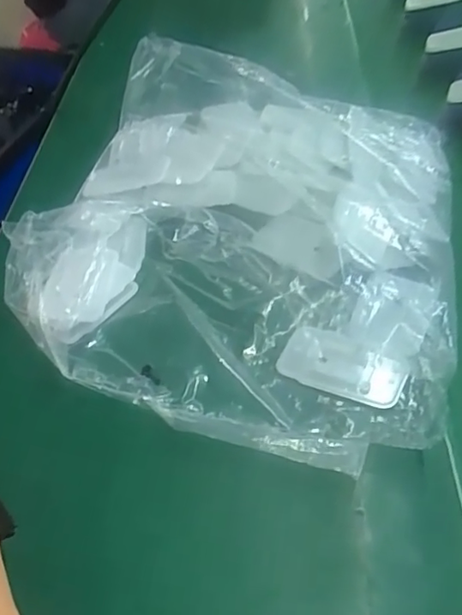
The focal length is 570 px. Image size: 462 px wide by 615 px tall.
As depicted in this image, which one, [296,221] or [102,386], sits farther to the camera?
[296,221]

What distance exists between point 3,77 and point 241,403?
0.79 metres

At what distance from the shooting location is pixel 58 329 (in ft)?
1.13

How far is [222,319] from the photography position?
366 mm

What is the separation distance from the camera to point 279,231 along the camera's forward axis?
0.41 m

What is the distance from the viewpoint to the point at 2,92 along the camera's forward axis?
86.8 cm

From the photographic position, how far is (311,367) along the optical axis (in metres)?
0.34

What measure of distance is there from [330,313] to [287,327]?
0.03 metres

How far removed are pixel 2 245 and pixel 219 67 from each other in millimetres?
235

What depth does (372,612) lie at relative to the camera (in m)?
0.24

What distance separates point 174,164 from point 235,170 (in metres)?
0.05

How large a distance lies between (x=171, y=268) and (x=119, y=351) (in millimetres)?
79

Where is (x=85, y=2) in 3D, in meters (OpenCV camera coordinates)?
(-0.260, -0.528, 1.059)

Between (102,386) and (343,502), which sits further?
(102,386)

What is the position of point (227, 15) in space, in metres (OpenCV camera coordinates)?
(-0.009, -0.397, 0.854)

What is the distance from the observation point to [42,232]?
0.35 m

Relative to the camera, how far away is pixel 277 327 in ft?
1.17

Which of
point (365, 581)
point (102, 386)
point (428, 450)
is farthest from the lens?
point (102, 386)

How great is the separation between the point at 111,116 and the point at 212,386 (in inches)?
13.92

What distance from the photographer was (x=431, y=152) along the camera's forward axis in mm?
486

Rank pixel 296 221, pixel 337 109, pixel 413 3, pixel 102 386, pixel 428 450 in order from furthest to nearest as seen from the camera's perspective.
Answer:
pixel 413 3
pixel 337 109
pixel 296 221
pixel 102 386
pixel 428 450

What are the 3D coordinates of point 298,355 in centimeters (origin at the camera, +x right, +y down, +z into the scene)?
(3.9, 3.0, 34.1)

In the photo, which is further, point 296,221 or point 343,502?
point 296,221
